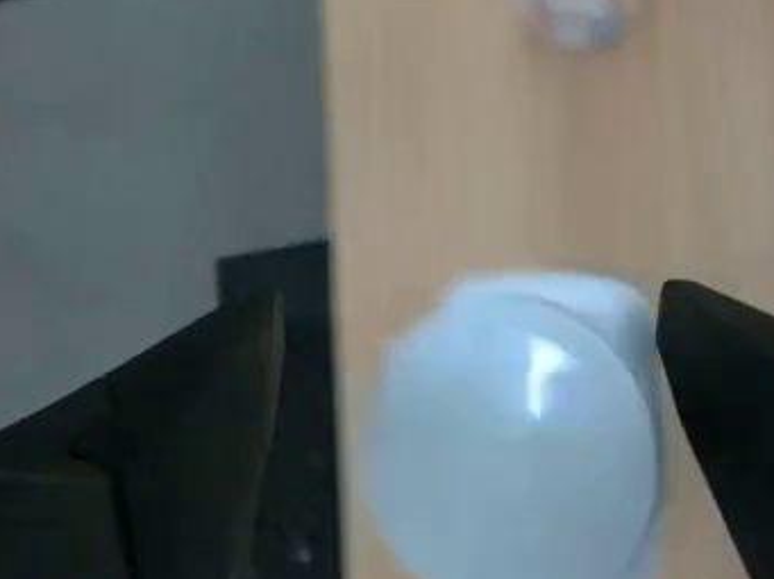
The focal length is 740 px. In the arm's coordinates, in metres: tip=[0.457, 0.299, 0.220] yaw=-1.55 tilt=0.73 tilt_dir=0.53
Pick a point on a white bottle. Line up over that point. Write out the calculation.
White bottle: pixel (520, 428)
Where the gripper would land: (469, 318)
Error right in the picture ≈ 0.012 m
Error up in the picture ≈ -0.014 m
Picture right, in the arm's axes = (cos(yaw), sin(yaw)) = (cos(-1.55), sin(-1.55)) = (0.021, -1.000)
Picture up, in the arm's axes = (-sin(yaw), cos(yaw)) = (1.000, 0.021)
Move = error right × picture right + error up × picture up = 0.012 × (0.021, -1.000) + (-0.014) × (1.000, 0.021) = (-0.014, -0.012) m
New position = tip + move = (0.457, 0.299) + (-0.014, -0.012) = (0.443, 0.287) m
Distance to move = √((-0.014)² + (-0.012)²) = 0.018 m
Lined up before moving (within 0.02 m)? 0.018 < 0.02, so yes
